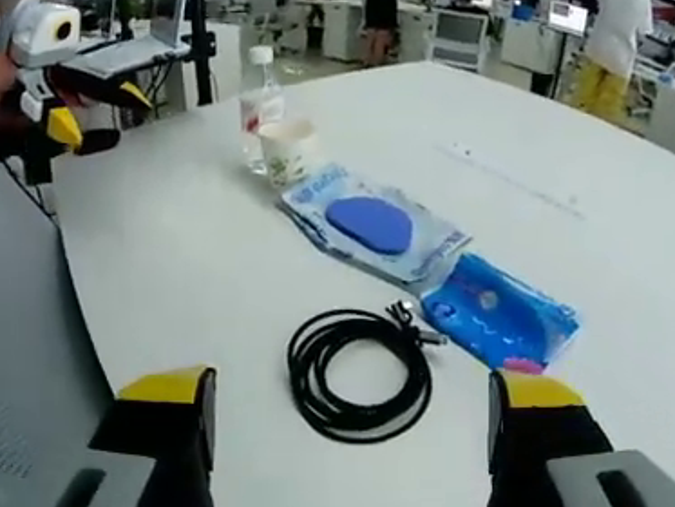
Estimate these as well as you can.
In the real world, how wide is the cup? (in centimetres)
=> 6.8cm
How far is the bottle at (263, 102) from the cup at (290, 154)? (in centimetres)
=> 8.6cm
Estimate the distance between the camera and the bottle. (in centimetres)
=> 47.8cm
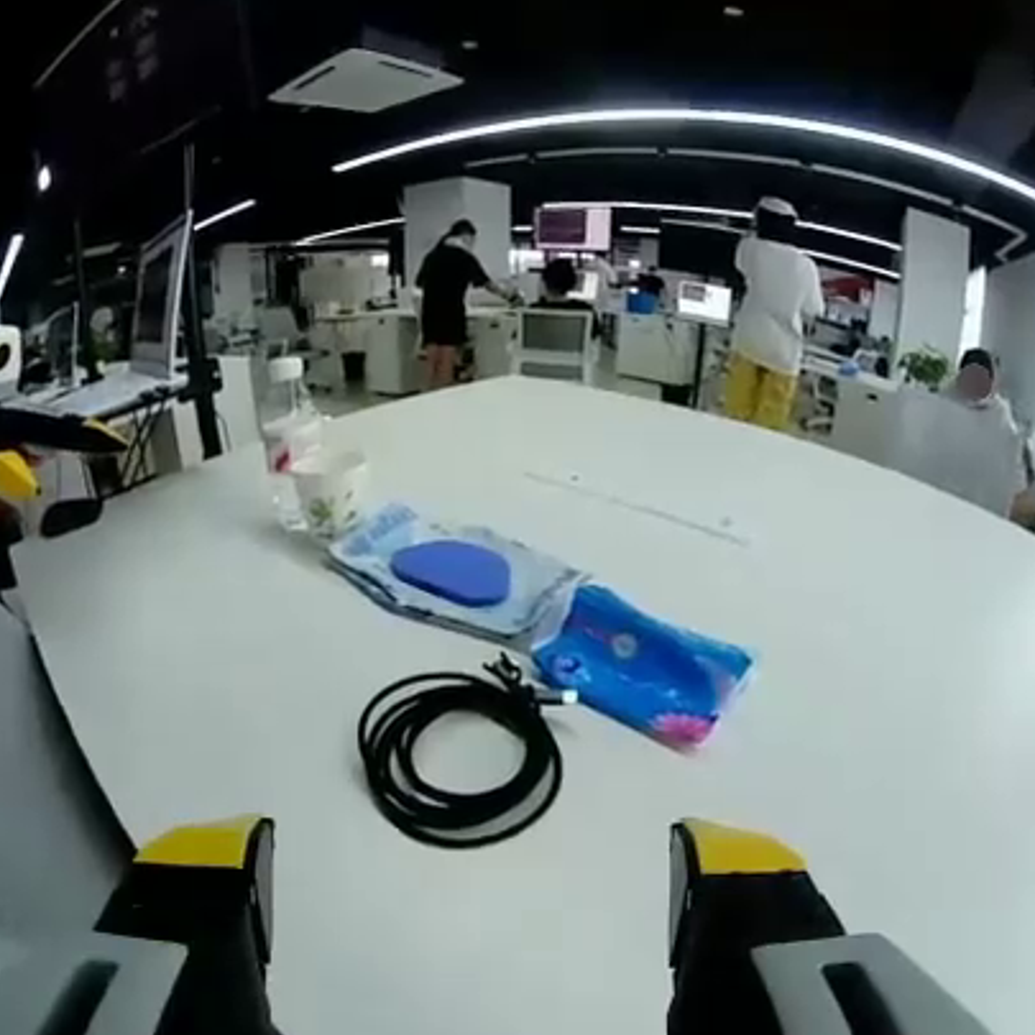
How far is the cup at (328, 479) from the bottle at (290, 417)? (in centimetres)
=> 8.6cm
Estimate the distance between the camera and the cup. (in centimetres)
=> 46.2cm
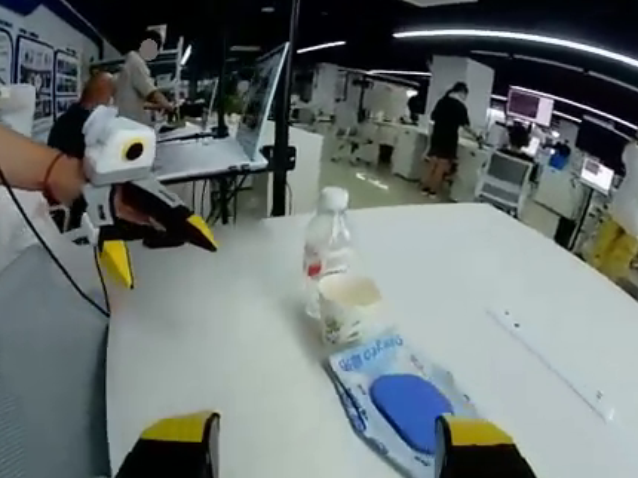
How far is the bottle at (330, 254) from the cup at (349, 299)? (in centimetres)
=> 6.3cm
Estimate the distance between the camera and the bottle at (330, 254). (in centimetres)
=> 37.8cm
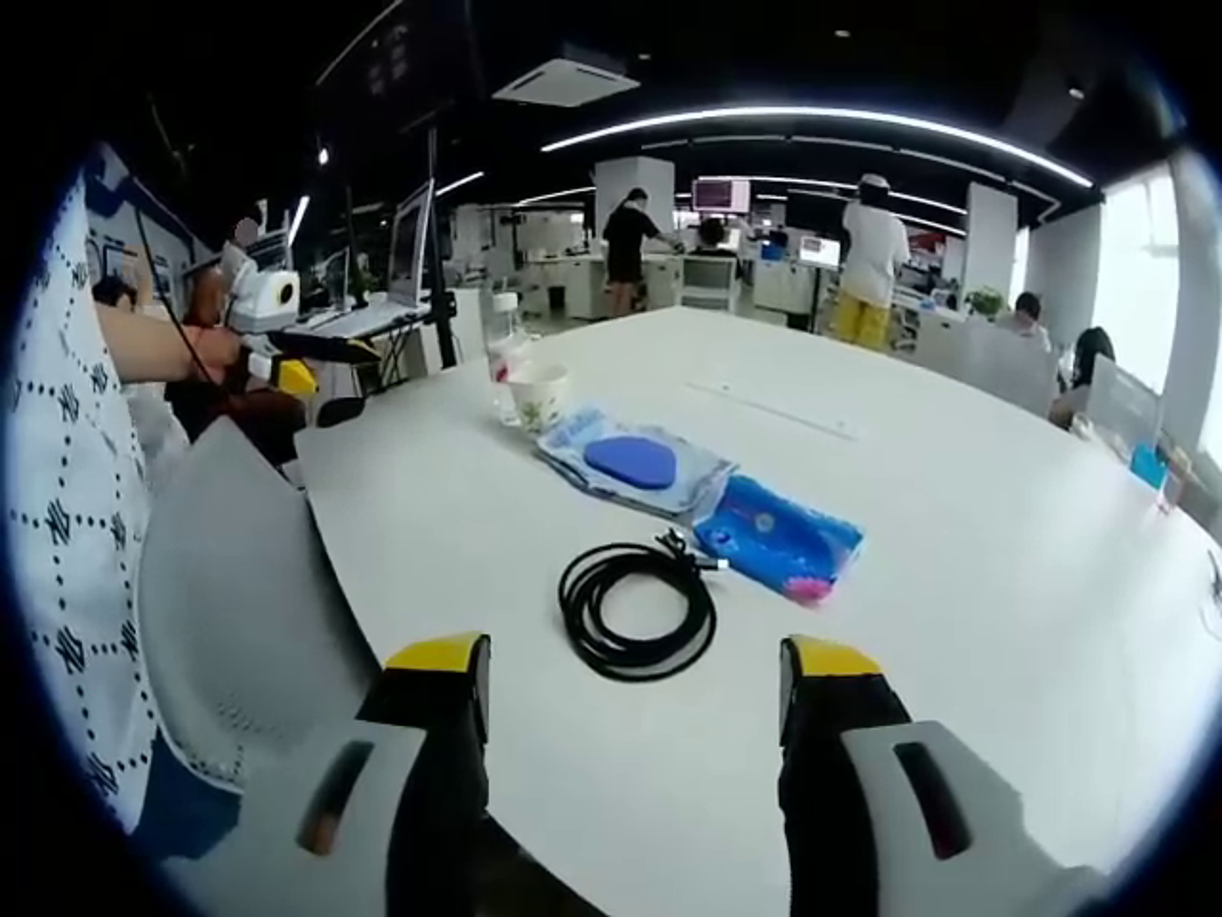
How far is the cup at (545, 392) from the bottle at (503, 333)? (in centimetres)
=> 10.3cm
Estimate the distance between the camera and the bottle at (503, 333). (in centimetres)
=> 47.1cm
